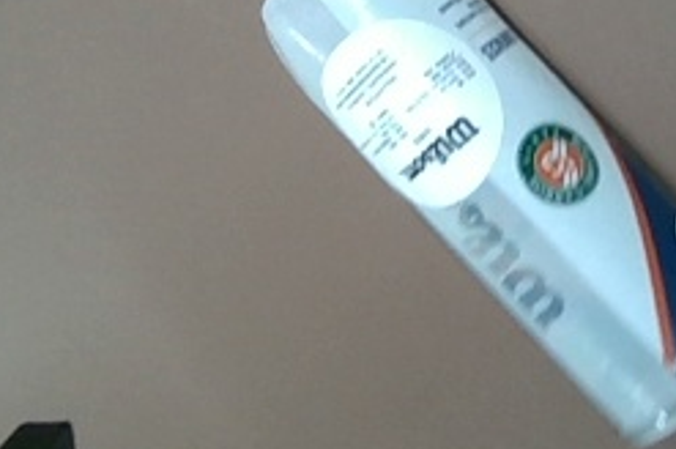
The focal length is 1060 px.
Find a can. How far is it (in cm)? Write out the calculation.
Position in the image: (546, 203)
Edge pixels: (445, 237), (584, 106)
Size in the image = √((584 - 445)² + (237 - 106)²) = 191 px
True size ≈ 6.9 cm
Distance = focal length · true size / size in the image = 1060 · 6.9 / 191 = 38.3 cm
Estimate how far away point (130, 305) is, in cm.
50.5
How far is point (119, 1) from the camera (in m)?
0.477
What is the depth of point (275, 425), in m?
0.494
